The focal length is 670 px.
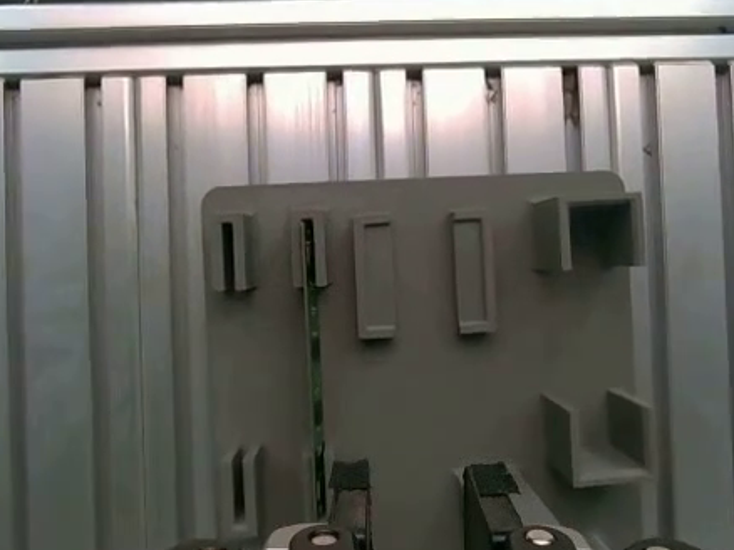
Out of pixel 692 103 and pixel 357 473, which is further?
pixel 692 103

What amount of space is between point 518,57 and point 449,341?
14.7 cm

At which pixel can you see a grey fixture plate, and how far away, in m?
(431,394), 0.325 m

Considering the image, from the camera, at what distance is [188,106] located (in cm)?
32.7

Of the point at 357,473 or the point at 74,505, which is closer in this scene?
the point at 357,473

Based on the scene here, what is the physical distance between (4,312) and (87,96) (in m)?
0.115

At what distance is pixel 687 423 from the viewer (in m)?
0.336

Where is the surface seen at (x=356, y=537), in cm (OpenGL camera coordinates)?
(-0.2, -4.5, -11.5)

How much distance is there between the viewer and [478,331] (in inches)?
12.34

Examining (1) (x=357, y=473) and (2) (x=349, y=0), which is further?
(2) (x=349, y=0)

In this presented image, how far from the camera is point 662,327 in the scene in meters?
0.336

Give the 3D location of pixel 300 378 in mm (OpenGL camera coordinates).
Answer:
(-32, -49, -324)

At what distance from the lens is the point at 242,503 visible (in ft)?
1.014

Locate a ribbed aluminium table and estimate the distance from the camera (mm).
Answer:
(9, 327), 327 mm

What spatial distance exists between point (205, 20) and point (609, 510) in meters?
0.313

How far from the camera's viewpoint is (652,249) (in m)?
0.335

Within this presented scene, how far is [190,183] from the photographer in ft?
1.076

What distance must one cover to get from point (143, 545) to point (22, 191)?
0.183 metres

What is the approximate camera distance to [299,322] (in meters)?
0.323
